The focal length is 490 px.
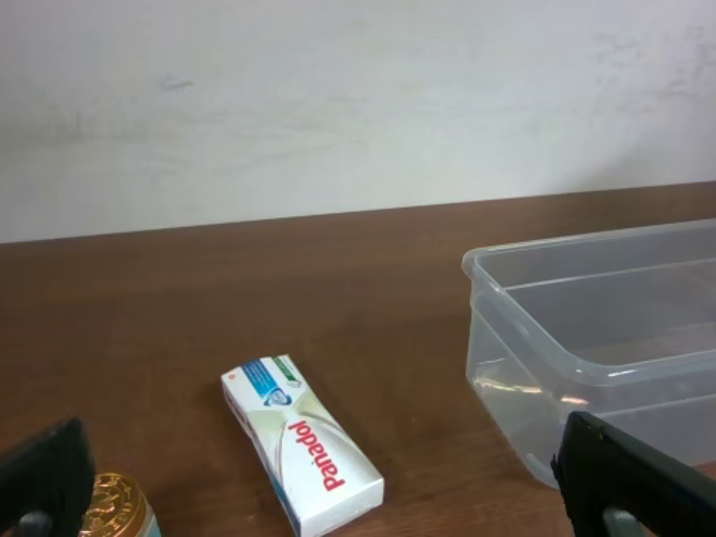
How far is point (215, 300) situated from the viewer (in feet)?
1.490

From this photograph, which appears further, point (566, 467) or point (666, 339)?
point (666, 339)

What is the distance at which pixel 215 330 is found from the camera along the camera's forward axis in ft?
1.353

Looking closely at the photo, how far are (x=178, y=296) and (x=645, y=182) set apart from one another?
0.686 m

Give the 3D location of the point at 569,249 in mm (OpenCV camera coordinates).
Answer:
(146, -13, 345)

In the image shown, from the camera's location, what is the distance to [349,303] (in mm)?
454

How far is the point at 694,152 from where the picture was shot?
2.436 feet

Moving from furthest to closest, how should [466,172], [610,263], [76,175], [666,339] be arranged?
[466,172] → [76,175] → [666,339] → [610,263]

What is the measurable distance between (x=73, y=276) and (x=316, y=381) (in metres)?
0.301

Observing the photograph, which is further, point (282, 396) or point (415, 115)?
point (415, 115)

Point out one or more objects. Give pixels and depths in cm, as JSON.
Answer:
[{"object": "white Panadol box", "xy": [303, 443], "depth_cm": 27.3}, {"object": "small gold-capped jar", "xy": [114, 507], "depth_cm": 20.6}]

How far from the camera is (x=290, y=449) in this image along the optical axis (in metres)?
0.270

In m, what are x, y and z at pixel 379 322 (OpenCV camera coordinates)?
(0.018, 0.048, 0.430)

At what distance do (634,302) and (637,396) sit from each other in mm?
170

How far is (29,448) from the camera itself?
0.075 metres

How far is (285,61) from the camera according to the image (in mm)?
538

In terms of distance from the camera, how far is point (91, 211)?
0.557 meters

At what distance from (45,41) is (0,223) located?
0.705ft
